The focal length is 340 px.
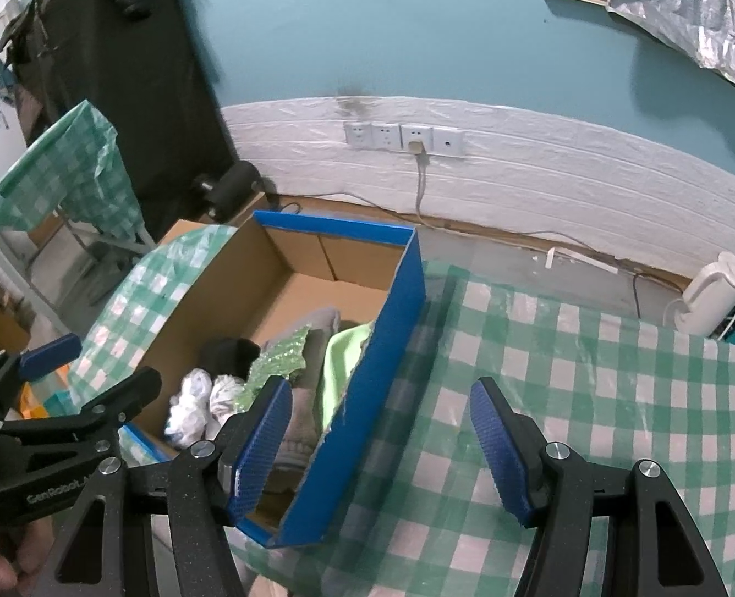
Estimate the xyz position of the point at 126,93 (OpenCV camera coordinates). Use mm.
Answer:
(-711, -595, 668)

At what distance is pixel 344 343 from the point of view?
1.120ft

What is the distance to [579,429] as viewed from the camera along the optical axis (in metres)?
0.294

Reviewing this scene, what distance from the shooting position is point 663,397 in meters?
0.282

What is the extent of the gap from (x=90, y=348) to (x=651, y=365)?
2.845ft

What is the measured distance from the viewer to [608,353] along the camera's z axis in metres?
0.327

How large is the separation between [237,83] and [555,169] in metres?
0.980

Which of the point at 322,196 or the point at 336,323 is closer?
the point at 336,323

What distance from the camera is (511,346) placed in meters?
0.358

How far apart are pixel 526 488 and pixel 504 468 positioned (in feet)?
0.041

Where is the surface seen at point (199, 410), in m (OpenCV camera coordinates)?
(-0.189, 0.125, 0.334)

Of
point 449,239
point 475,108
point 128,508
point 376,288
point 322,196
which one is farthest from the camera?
point 322,196

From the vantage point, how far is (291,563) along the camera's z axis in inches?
9.84

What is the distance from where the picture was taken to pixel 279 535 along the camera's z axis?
182 mm

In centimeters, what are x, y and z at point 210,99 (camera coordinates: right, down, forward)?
(-54.9, -68.2, 93.8)

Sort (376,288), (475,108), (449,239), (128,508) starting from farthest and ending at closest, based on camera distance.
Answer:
(449,239)
(475,108)
(376,288)
(128,508)

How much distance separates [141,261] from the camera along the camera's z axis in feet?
1.813

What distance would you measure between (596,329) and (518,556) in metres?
0.271

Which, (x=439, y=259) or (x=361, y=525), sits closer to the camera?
(x=361, y=525)

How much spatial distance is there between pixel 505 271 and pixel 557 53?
0.596 m

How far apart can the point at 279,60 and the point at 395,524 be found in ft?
3.467

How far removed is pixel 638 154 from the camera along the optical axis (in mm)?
553

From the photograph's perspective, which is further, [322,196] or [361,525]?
[322,196]
